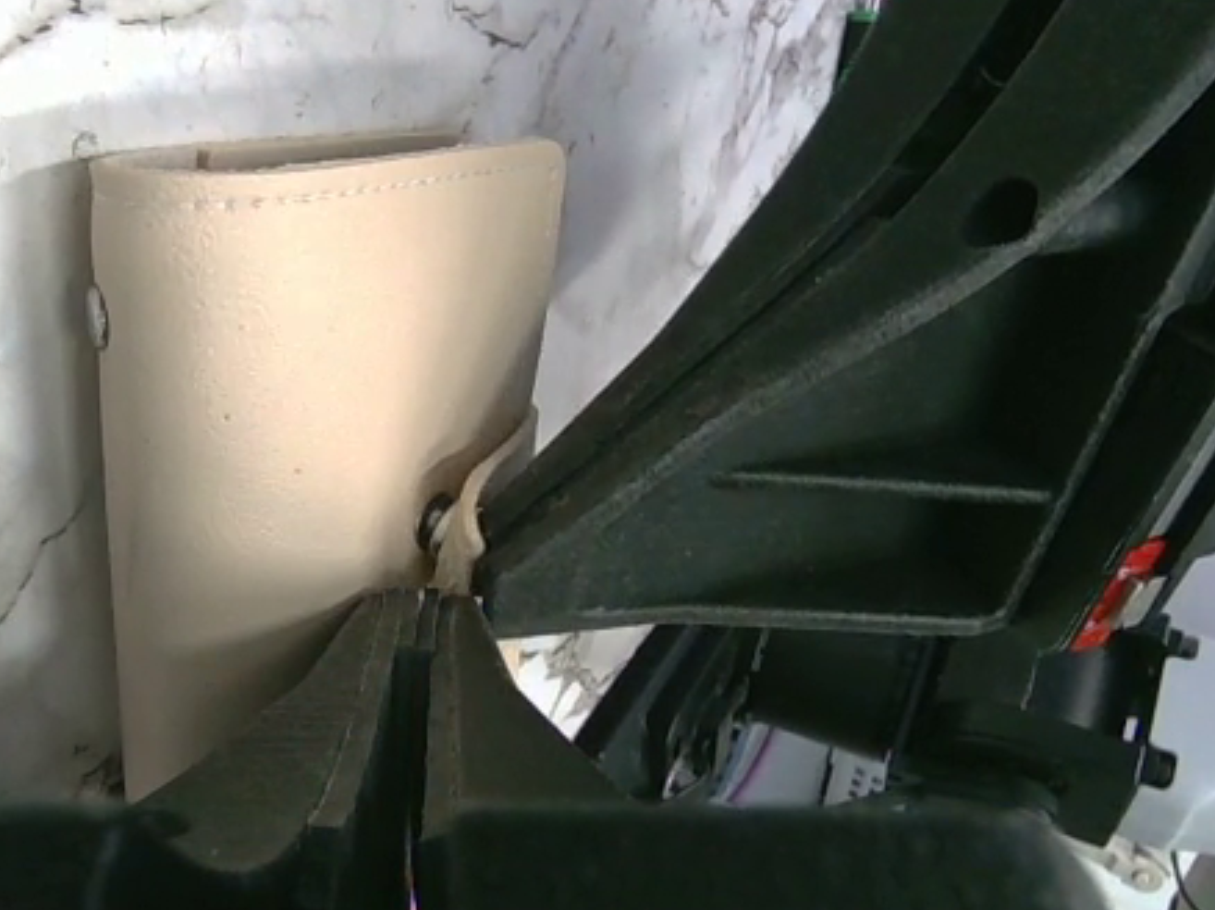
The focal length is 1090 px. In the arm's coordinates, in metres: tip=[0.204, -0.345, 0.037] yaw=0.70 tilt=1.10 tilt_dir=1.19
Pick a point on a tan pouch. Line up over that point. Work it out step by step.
Tan pouch: pixel (328, 303)
Where the gripper would land: (272, 572)
Offset right in the image: about -0.014 m, after correcting for the viewing angle (in raw pixels, the point is right of the landing spot)
Offset up in the image: about 0.047 m
Image right, in the arm's axes = (cos(yaw), sin(yaw)) = (cos(0.70), sin(0.70)) = (0.765, 0.644)
Image up, in the arm's axes = (-sin(yaw), cos(yaw)) = (-0.644, 0.765)
Move = offset right * image right + offset up * image up = -0.014 * (0.765, 0.644) + 0.047 * (-0.644, 0.765) = (-0.041, 0.027) m
New position = tip + move = (0.204, -0.345) + (-0.041, 0.027) = (0.163, -0.318) m
Distance to move = sqrt((-0.041)^2 + 0.027^2) = 0.049 m
Lined up already (within 0.02 m)? 0.049 >= 0.02, so no
